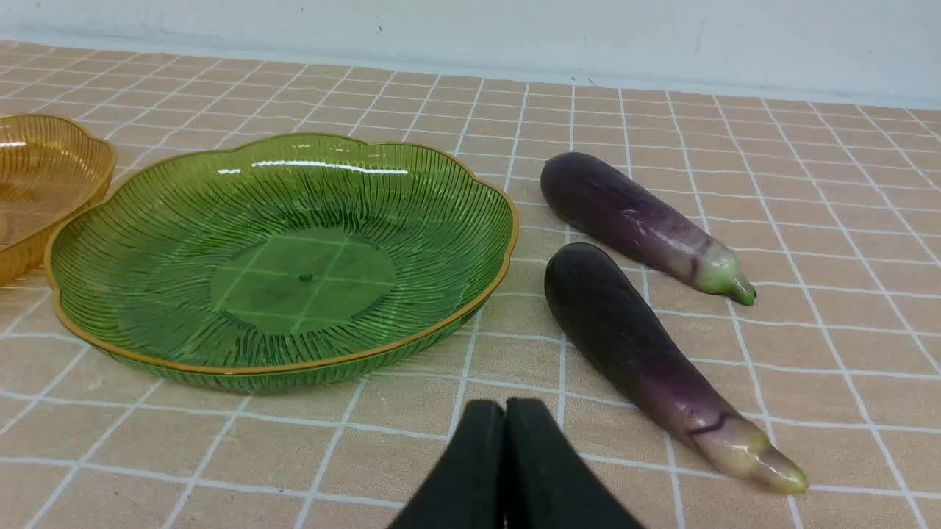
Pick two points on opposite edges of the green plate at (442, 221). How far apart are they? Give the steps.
Physical size ≈ 23.5 cm
Edge pixels: (56, 309), (516, 216)
Apparent size = √((516 − 56)² + (309 − 216)²) = 469 px
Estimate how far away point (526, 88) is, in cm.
71.4
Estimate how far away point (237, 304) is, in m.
0.38
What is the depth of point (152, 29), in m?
0.76
